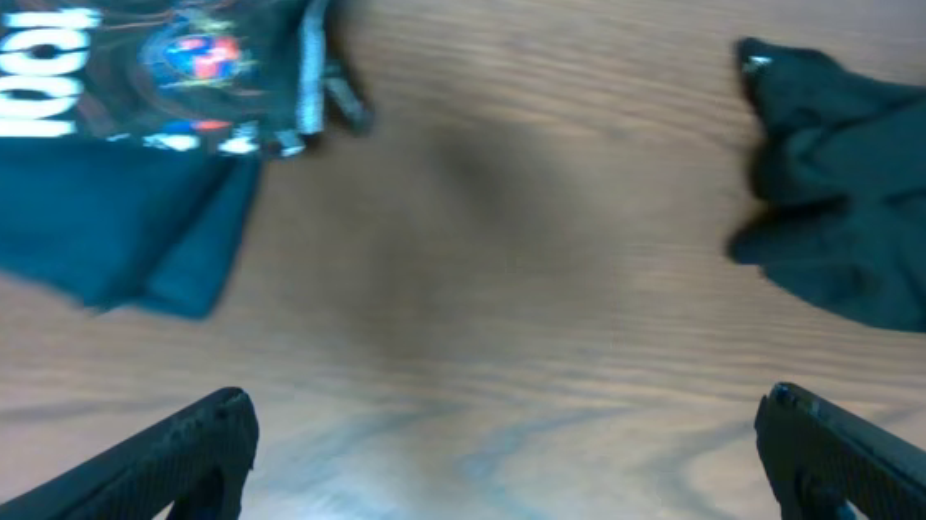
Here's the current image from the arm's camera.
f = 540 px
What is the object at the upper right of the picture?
It is a crumpled piece of dark teal fabric.

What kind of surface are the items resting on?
They are resting on a brownish surface with a wood-grain pattern.

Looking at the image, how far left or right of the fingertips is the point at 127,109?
6.8in to the left, more or less.

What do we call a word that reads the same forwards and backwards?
A palindrome

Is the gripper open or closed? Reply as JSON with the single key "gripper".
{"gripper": "open"}

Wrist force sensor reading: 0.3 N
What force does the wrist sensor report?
0.3 N

